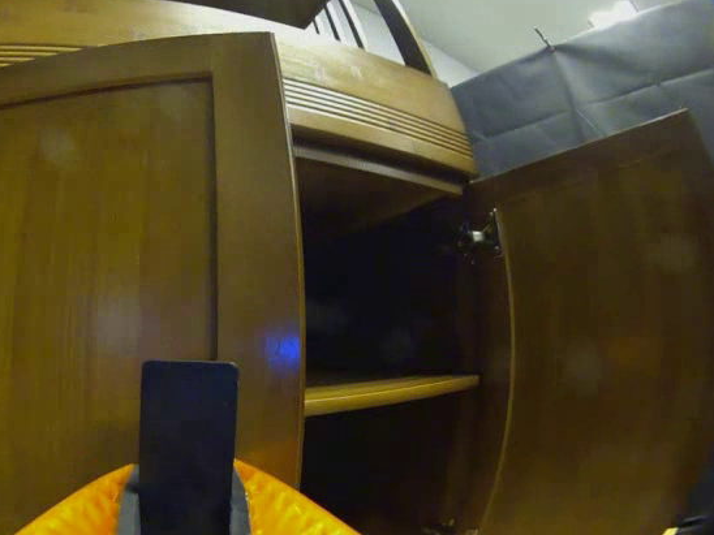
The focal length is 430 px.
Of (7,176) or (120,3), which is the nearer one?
(7,176)

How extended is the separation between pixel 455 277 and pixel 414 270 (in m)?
0.067

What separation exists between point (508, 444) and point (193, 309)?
377 mm

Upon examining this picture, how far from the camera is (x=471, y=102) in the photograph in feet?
4.476

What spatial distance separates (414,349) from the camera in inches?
20.16

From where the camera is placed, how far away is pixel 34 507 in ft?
0.339

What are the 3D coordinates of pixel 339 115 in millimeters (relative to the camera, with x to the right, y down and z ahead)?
(-6, -148, 345)

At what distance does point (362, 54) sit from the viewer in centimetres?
40.5

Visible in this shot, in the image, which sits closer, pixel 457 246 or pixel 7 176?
pixel 7 176

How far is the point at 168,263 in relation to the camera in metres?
0.145

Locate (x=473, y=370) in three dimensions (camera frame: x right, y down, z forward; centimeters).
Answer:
(13.5, 12.0, 43.3)

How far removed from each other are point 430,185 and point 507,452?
312mm

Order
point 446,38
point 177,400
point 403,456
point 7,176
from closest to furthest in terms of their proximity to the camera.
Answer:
point 177,400 < point 7,176 < point 403,456 < point 446,38

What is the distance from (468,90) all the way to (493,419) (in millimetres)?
1335

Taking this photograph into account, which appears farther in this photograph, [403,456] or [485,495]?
[403,456]

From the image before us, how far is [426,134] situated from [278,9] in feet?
1.945

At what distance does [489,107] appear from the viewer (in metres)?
1.309

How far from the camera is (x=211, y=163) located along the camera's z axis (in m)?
0.160

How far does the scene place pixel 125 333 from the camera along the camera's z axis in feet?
0.439

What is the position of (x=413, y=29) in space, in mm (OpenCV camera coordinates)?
(130, -396, 546)

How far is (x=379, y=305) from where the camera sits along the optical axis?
0.571 meters

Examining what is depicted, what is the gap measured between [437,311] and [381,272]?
0.382 ft

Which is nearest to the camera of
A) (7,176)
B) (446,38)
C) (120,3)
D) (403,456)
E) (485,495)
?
(7,176)
